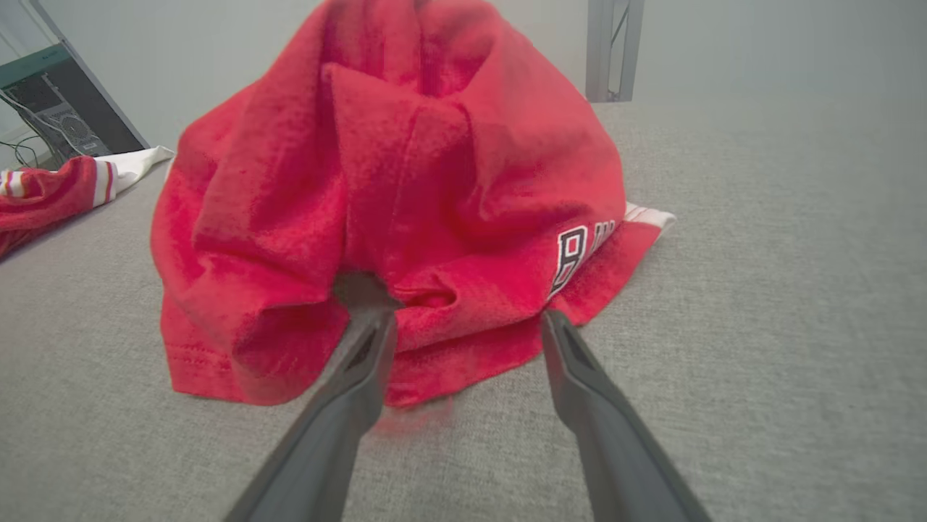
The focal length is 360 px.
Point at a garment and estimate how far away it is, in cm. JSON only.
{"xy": [405, 167], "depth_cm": 9.9}
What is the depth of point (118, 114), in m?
0.768
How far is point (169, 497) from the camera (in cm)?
11.5
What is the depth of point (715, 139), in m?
0.214
